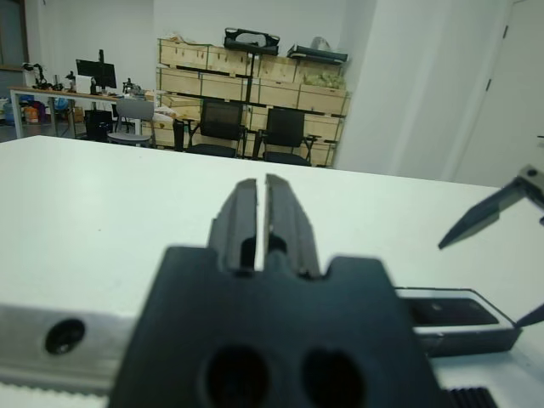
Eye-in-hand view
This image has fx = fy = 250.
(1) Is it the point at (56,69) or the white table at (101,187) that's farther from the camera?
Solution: The point at (56,69), I'd say.
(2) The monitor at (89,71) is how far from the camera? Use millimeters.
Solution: Around 2678 mm.
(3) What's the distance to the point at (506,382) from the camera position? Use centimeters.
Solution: Its depth is about 15.6 cm.
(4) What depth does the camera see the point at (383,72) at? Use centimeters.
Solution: That's 246.3 cm.
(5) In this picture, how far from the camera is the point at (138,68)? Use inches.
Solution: Estimated at 131.1 in.
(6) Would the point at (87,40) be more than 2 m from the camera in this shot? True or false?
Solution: true
